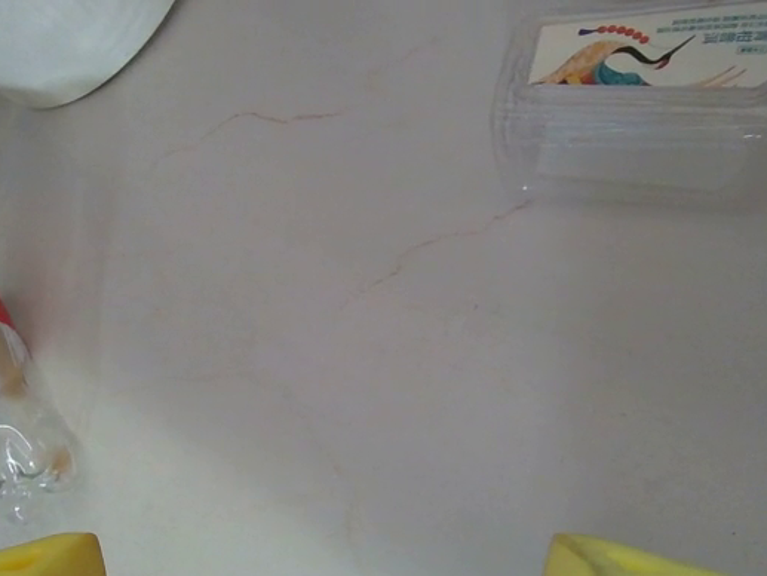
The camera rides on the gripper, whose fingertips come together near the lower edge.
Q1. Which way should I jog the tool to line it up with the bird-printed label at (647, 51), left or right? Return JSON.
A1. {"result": "right"}

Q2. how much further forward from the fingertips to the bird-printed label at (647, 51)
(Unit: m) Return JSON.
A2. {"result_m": 0.154}

